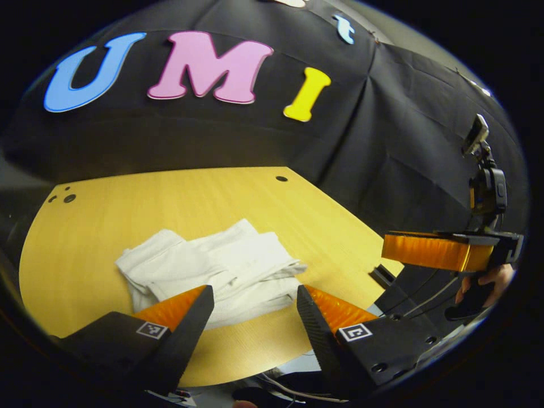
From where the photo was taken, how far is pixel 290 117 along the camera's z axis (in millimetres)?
673

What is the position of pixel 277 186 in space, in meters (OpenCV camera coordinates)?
(0.023, -0.084, 0.751)

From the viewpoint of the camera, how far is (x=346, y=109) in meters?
0.79

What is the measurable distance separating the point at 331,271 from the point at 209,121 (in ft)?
2.01

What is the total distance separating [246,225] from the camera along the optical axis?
45.1 centimetres

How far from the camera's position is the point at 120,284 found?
0.712 ft

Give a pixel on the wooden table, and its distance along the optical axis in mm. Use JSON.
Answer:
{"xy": [122, 204], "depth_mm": 395}

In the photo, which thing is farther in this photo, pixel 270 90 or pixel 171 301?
pixel 270 90

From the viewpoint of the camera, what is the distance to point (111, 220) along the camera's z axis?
13.07 inches

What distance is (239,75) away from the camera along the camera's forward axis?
0.42 meters

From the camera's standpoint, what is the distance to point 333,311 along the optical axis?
0.09 meters

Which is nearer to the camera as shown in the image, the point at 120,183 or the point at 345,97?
the point at 120,183

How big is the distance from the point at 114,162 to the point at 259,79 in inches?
22.40

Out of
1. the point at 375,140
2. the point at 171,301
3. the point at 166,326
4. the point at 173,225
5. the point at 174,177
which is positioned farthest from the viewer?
the point at 375,140

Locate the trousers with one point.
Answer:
(213,272)

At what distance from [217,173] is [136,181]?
1.070ft

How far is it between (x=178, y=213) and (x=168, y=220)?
0.04 m

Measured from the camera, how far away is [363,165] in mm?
953

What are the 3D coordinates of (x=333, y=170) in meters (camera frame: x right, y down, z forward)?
(0.389, -0.236, 1.080)
